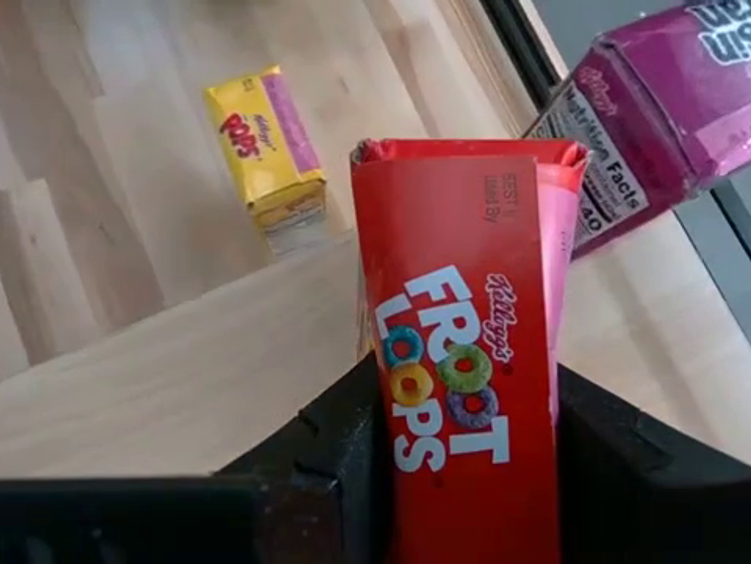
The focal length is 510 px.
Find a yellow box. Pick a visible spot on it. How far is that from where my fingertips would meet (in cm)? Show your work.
Where the fingertips would meet: at (457, 369), depth: about 10.9 cm
Yellow box: at (268, 149), depth: about 24.7 cm
Ahead = object depth - fingertip depth = 24.7 - 10.9 = 13.8 cm
Right of the fingertips: about -7.9 cm
Down from the fingertips: about -8.3 cm
Straight-line distance = sqrt(ahead^2 + right^2 + down^2) = sqrt(13.8^2 + (-7.9)^2 + (-8.3)^2) = 17.9 cm
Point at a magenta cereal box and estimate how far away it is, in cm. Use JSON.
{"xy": [700, 86], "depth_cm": 11.1}
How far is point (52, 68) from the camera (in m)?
0.36
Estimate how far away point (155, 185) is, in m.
0.35
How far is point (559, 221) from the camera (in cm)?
7.4
